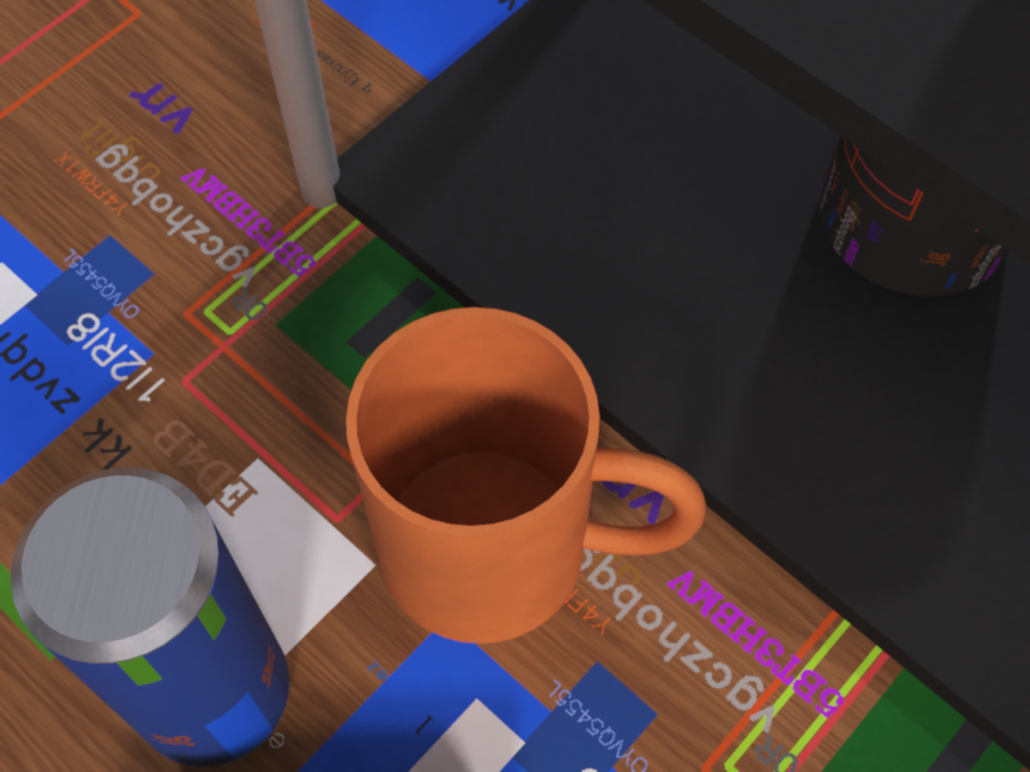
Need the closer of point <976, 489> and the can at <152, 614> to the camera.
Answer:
Going with the can at <152, 614>.
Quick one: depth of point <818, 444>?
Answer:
Point <818, 444> sits about 19.7 inches away.
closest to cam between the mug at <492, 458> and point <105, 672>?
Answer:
Pretty sure it's point <105, 672>.
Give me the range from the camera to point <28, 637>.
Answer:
It's 18.9 inches away.
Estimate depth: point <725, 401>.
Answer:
Its depth is about 20.0 inches.
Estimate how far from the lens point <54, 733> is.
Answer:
Its depth is about 18.3 inches.
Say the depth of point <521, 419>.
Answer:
Point <521, 419> sits about 18.7 inches away.
